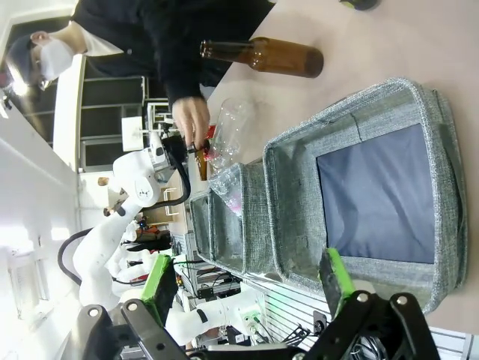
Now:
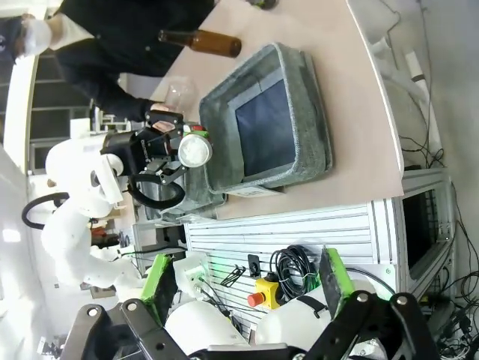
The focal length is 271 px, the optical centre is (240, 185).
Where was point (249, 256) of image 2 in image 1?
[315, 312]
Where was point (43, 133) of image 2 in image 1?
[93, 131]
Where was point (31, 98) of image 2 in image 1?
[81, 96]
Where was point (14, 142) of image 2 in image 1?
[64, 140]
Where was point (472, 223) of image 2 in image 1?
out of view
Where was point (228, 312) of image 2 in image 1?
hidden
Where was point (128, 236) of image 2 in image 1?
[180, 243]
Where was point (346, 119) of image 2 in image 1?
out of view
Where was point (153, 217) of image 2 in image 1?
[204, 250]
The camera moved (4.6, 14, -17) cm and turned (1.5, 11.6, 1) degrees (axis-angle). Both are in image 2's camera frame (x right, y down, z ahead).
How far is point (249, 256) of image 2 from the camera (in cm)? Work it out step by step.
In image 1: (315, 312)
Lens distortion: too large to triangulate
Depth by eye ≈ 87.3 cm
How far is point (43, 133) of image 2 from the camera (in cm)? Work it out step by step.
In image 1: (93, 131)
Lens distortion: too large to triangulate
Depth by eye ≈ 493.3 cm
